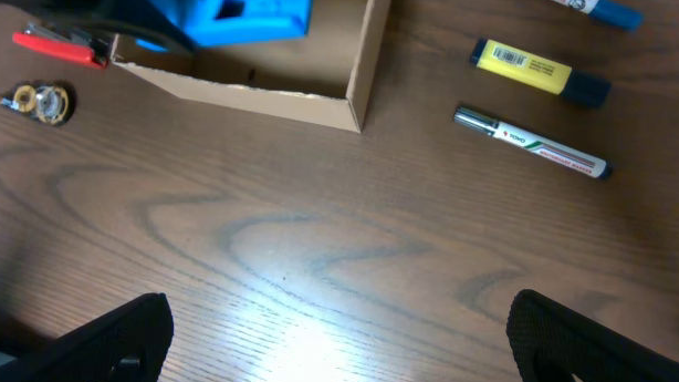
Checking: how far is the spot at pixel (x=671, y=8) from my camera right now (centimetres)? 31.4 centimetres
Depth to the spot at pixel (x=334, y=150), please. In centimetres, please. 34.4 centimetres
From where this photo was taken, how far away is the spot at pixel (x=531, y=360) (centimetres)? 8.3 centimetres
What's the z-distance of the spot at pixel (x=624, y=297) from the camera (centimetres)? 30.5 centimetres
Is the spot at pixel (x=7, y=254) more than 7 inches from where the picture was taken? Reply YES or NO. YES
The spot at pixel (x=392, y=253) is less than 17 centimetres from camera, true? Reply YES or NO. NO
